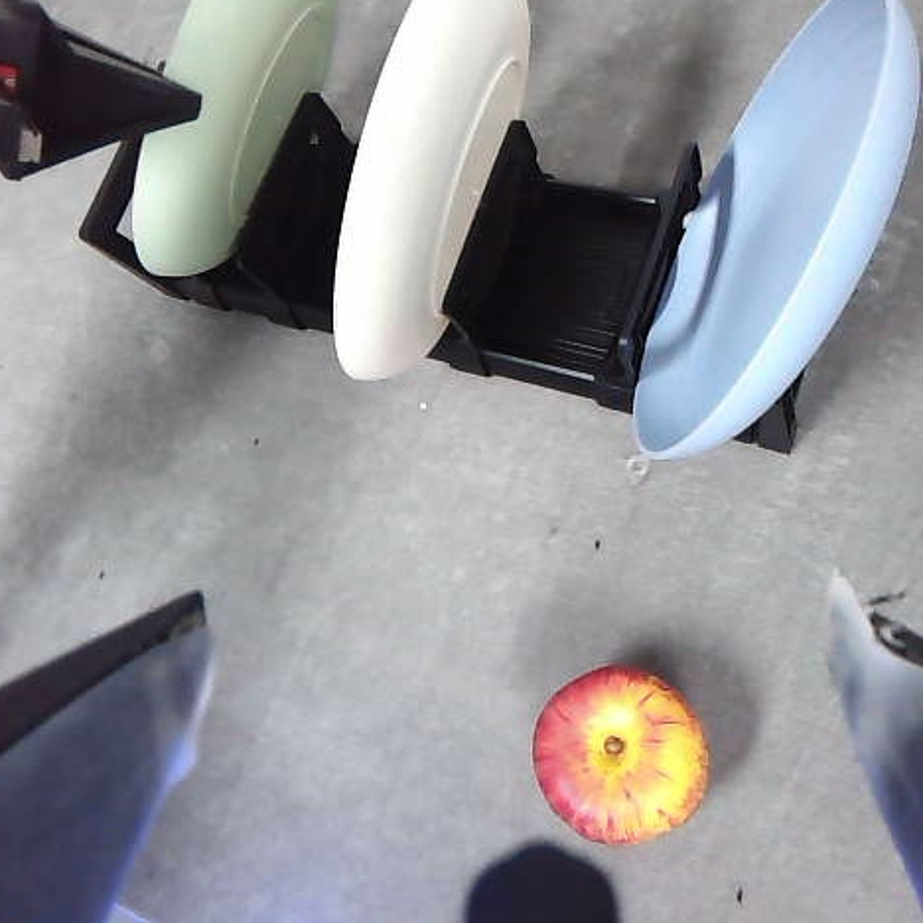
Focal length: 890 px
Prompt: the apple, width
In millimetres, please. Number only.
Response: 69

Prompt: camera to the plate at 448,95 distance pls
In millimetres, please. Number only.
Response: 328

